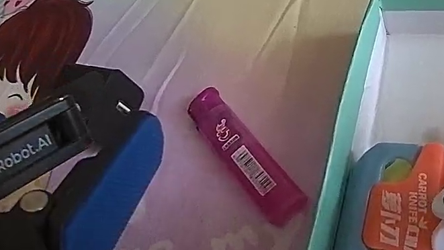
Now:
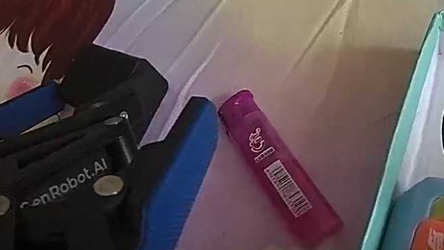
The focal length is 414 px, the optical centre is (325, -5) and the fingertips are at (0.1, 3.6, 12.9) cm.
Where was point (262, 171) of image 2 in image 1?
[229, 157]
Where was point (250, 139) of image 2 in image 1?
[217, 130]
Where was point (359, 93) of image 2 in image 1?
[313, 77]
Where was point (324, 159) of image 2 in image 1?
[286, 140]
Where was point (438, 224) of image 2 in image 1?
[391, 185]
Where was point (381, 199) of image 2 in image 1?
[333, 169]
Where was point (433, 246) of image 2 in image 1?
[387, 206]
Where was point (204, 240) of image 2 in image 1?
[184, 228]
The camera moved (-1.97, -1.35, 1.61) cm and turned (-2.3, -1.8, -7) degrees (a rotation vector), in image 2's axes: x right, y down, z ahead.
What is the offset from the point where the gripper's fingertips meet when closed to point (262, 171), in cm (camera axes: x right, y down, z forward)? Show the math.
In image 1: (229, 157)
Lens distortion: significant, but it mostly cancels in the depth
Corrected for the turn = (229, 157) rotated by (2.3, 1.8, 7) degrees = (226, 125)
Disparity in y = 125 − 171 = -46 px
Pixels from centre = 125 − (-5) = 130 px
Depth = (focal length × move down − pixels from centre × move ahead) ÷ disparity = (414 × (-1.35) − 130 × 1.61) ÷ (-46) = (-558.9 − 209.3) ÷ (-46) = -768.2 ÷ (-46) = 16.7 cm
Right of the camera ≈ -2.7 cm
Down from the camera ≈ 7.7 cm
From the fingertips = (right, down, depth) − fingertips = (-2.7, 7.7, 16.7) − (0.1, 3.6, 12.9) = (-2.8, 4.1, 3.8) cm
Between the fingers? no
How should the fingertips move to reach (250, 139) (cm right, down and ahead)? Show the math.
In image 1: (217, 130)
Lens distortion: significant, but it mostly cancels in the depth
Corrected for the turn = (217, 130) rotated by (2.3, 1.8, 7) degrees = (218, 98)
Disparity in y = 98 − 139 = -41 px
Pixels from centre = 98 − (-5) = 103 px
Depth = (focal length × move down − pixels from centre × move ahead) ÷ disparity = (414 × (-1.35) − 103 × 1.61) ÷ (-41) = (-558.9 − 165.83) ÷ (-41) = -724.73 ÷ (-41) = 17.7 cm
Right of the camera ≈ -3.4 cm
Down from the camera ≈ 6.5 cm
From the fingertips = (right, down, depth) − fingertips = (-3.4, 6.5, 17.7) − (0.1, 3.6, 12.9) = (-3.5, 2.9, 4.8) cm
Between the fingers? no
